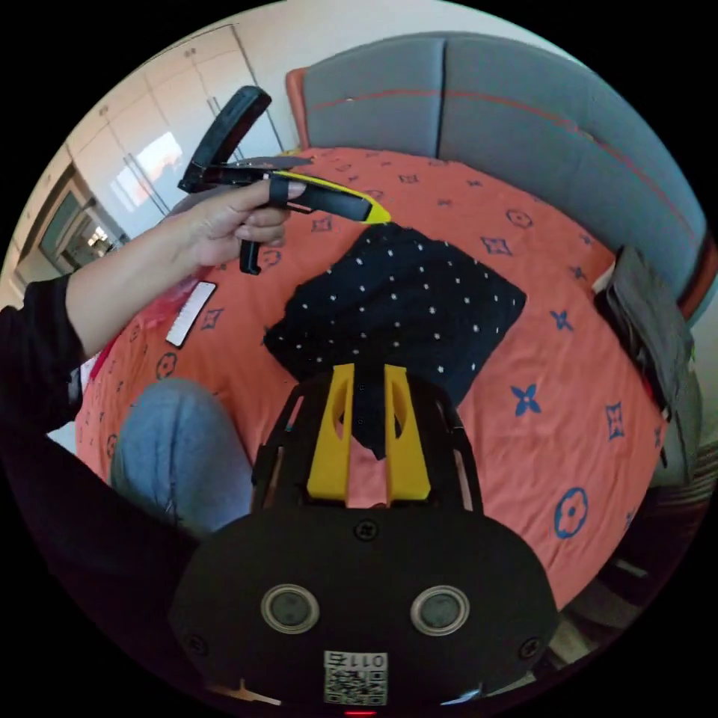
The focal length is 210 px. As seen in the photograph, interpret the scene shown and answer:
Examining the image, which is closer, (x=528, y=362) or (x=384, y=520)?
(x=384, y=520)

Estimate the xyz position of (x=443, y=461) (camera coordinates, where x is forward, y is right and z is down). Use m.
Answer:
(0.066, 0.031, 0.034)

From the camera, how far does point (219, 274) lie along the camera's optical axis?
0.460 meters

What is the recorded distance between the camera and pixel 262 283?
0.395 meters

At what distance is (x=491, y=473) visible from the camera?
0.201m

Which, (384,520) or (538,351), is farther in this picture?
(538,351)

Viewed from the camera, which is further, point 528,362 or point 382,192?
point 382,192

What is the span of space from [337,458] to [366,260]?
26.5 centimetres

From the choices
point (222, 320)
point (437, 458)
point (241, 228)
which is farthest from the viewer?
point (222, 320)

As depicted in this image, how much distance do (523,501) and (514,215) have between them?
59.9cm

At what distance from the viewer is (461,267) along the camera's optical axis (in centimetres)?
25.0

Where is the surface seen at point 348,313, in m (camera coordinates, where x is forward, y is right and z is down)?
(0.264, -0.010, -0.066)

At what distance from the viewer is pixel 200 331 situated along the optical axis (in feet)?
1.282

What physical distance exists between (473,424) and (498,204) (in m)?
0.560

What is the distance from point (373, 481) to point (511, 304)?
287 millimetres

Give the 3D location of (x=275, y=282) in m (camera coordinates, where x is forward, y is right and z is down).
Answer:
(0.385, -0.162, -0.166)

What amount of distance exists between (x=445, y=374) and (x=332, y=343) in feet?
0.453

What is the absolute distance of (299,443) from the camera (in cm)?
7.3

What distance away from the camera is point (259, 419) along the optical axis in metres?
0.288

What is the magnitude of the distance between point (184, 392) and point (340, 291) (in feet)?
0.779

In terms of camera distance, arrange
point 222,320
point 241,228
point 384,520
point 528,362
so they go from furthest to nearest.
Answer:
point 222,320, point 528,362, point 241,228, point 384,520

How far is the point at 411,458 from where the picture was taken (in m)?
0.068

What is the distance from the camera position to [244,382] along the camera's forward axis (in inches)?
12.41
